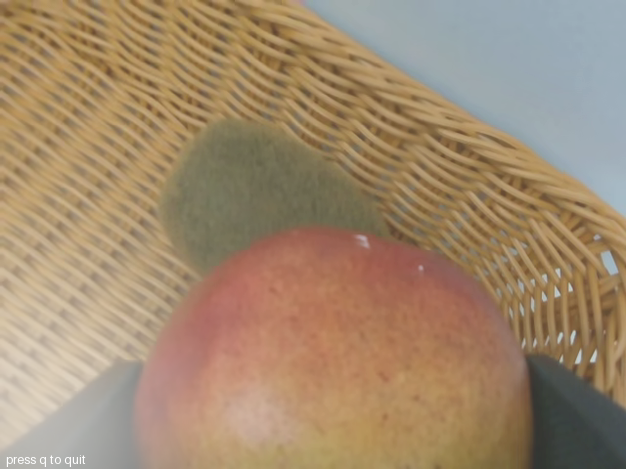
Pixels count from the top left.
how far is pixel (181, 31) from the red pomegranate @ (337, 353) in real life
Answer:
roughly 6.1 inches
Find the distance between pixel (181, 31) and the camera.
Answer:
Depth: 8.1 inches.
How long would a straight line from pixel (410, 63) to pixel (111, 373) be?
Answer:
Close to 5.7 inches.
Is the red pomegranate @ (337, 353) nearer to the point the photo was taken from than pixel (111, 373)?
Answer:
Yes
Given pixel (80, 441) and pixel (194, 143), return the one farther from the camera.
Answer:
Pixel (194, 143) is farther.
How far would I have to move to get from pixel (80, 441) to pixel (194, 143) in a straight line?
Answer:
Close to 4.4 inches.
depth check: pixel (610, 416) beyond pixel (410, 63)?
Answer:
No
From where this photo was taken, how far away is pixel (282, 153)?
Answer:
I'd say 7.2 inches.
